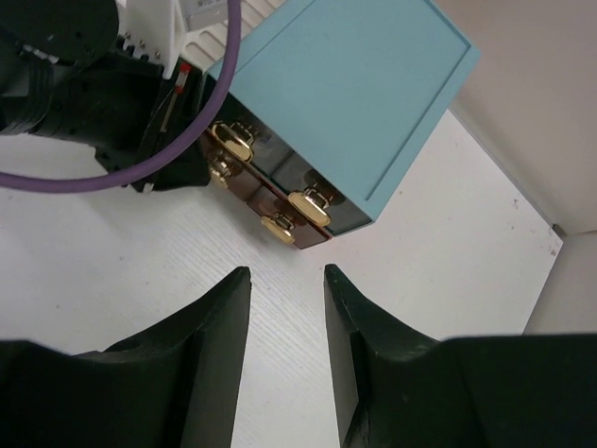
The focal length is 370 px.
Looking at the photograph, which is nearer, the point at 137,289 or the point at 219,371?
the point at 219,371

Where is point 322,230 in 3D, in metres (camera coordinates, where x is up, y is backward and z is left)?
(-0.006, -0.339, -0.022)

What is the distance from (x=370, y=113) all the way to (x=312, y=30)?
0.267 feet

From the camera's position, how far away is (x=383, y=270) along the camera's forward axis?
1.471ft

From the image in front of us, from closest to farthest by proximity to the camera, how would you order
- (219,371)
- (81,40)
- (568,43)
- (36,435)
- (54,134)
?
(36,435) → (219,371) → (81,40) → (54,134) → (568,43)

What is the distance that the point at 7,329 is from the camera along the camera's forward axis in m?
0.301

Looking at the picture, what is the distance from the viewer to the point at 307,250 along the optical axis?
416 mm

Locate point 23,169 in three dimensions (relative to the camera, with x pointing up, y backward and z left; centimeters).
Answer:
(4.8, -33.0, 24.5)

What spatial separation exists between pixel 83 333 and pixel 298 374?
0.205m

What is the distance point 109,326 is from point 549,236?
2.015ft

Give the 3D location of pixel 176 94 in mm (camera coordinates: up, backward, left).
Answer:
(86, -248, 81)

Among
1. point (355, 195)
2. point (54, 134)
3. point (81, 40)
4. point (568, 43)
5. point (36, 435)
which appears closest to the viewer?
point (36, 435)

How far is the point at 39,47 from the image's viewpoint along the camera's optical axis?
0.149m

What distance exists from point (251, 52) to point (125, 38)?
84mm

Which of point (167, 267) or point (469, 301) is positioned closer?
point (167, 267)

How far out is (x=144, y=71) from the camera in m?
0.236

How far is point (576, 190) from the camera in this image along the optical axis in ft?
1.766

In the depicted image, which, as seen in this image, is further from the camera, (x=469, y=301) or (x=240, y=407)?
(x=469, y=301)

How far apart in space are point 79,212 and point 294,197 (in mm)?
201

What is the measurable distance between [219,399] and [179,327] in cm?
2.3

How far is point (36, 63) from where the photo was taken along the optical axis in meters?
0.162

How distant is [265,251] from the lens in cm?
39.8

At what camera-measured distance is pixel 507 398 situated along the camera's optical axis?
0.099ft
